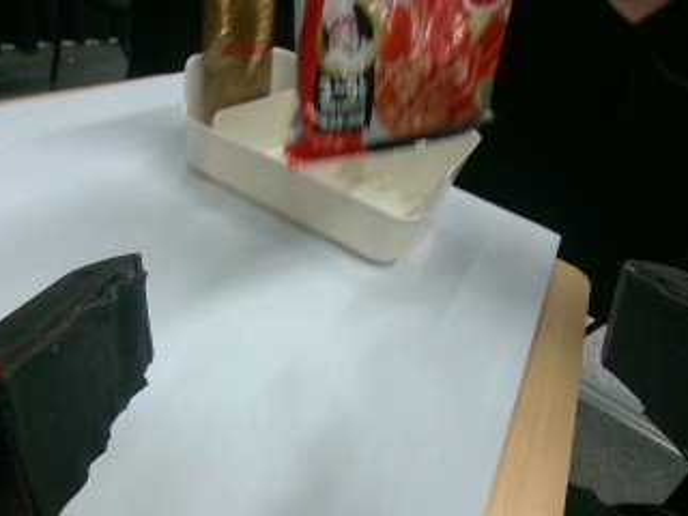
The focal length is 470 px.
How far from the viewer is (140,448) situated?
214mm

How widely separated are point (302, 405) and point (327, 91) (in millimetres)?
167

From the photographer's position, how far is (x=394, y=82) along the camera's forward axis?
0.251 meters

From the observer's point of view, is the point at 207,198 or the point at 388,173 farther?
the point at 388,173

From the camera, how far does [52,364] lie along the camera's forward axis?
59 mm

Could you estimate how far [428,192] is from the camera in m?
0.448

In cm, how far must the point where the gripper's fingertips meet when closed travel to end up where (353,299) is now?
22.6

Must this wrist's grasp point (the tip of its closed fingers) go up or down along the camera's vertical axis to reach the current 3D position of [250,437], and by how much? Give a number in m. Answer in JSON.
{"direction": "down", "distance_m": 0.083}

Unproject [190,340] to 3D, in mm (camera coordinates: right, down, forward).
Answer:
(-90, 48, 270)

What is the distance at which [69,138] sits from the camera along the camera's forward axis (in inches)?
15.94

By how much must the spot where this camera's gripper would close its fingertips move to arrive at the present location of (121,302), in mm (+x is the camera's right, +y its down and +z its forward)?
(-43, 0, -39)

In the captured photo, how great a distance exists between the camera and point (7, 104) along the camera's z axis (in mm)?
425

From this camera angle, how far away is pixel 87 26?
7.210 ft

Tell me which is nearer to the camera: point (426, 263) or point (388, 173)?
point (426, 263)

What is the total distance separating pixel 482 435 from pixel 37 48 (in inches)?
99.78

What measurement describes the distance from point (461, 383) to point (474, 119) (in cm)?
16.9

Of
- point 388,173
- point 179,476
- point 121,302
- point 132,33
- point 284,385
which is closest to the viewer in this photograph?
point 121,302

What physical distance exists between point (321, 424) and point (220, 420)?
0.175 ft

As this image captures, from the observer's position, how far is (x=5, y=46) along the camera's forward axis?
1985 millimetres

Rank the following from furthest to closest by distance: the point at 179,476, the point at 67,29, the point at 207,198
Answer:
the point at 67,29, the point at 207,198, the point at 179,476

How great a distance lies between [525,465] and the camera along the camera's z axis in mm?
291

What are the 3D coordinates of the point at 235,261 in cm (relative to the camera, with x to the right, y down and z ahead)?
(-7.9, 0.2, 33.7)

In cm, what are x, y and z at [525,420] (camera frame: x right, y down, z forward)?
(12.4, 11.1, 31.9)

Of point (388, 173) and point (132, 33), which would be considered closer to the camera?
point (388, 173)

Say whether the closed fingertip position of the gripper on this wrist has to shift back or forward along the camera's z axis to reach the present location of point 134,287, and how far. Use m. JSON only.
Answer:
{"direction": "back", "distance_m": 0.036}

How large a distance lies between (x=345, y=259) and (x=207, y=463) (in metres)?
0.195

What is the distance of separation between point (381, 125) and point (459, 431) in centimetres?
18.0
